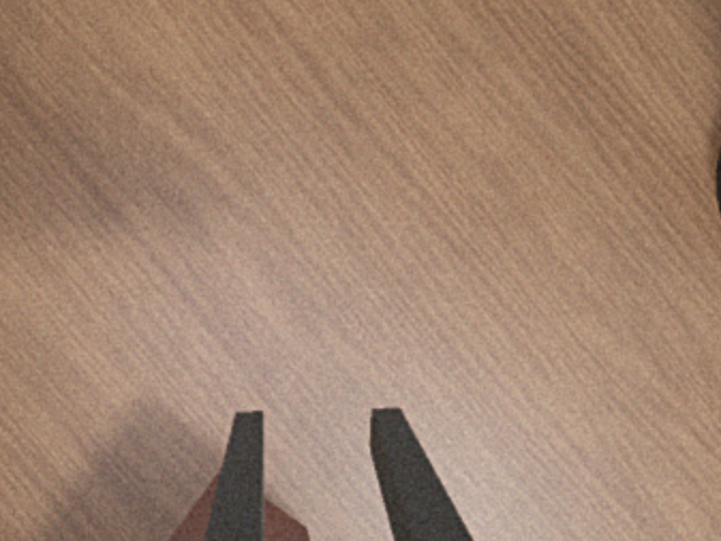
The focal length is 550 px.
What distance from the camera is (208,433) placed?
0.693 feet

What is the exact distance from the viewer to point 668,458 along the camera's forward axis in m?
0.258

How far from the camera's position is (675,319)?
0.259 meters

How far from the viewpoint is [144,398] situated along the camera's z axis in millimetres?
205

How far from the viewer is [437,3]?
234 millimetres

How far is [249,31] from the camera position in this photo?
0.706 ft

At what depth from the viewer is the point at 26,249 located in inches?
7.66

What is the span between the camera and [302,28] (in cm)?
22.1
